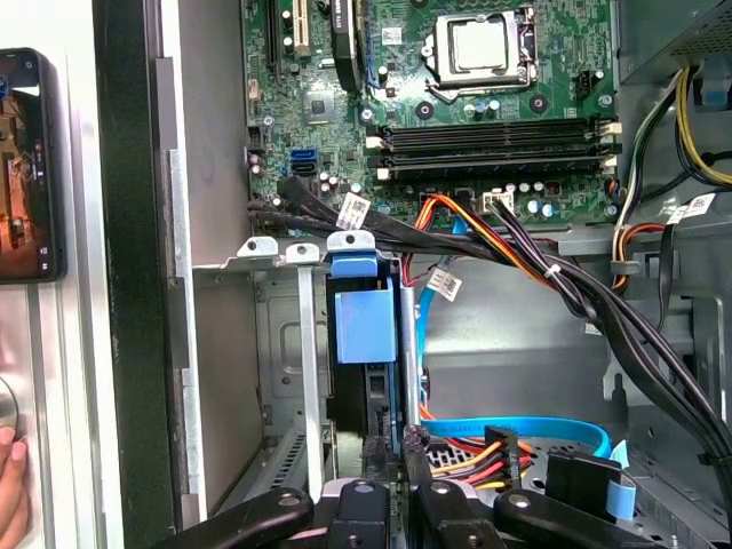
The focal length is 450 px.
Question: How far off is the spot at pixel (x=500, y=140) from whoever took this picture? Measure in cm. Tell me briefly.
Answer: 29.2 centimeters.

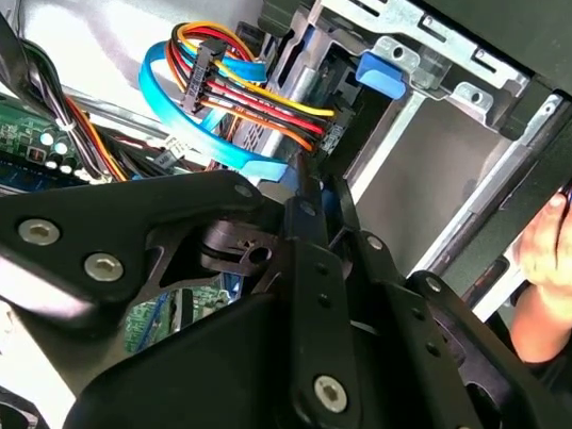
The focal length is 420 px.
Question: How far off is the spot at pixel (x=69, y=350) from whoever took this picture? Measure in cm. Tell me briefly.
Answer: 6.7 centimeters.

